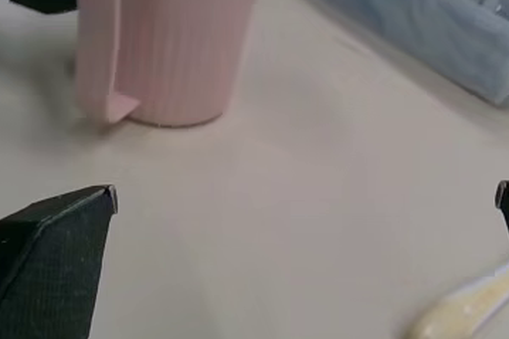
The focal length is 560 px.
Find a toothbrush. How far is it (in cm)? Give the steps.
Position in the image: (455, 318)
Edges: (450, 294), (478, 328)
Apparent size = sqrt((478 - 450)^2 + (328 - 294)^2) = 44 px
Real size: about 1.6 cm
Depth = focal length * real size / apparent size = 560 * 1.6 / 44 = 20.4 cm
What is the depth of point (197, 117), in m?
0.280
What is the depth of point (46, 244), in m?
0.074
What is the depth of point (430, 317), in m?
0.213
